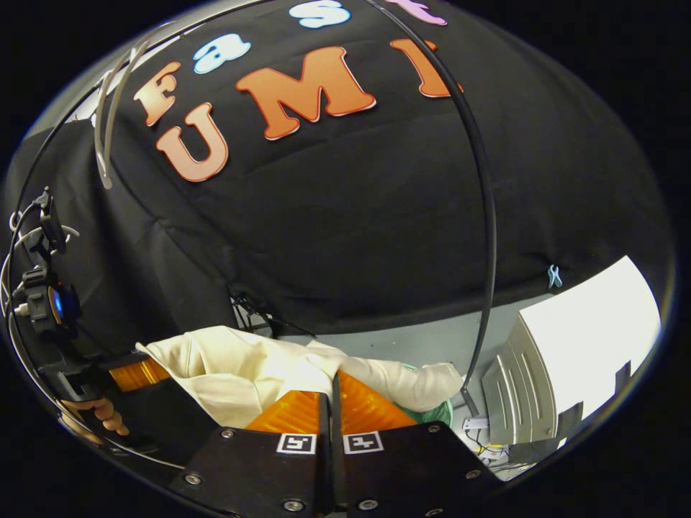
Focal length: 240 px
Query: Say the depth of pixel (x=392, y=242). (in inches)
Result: 33.0 in
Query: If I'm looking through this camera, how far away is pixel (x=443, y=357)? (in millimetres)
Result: 961 mm
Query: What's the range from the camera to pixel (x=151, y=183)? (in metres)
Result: 0.683 m
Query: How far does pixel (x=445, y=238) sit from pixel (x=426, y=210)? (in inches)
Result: 6.1 in
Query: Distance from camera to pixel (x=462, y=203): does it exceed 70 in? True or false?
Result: false
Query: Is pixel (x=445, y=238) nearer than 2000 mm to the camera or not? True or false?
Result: true
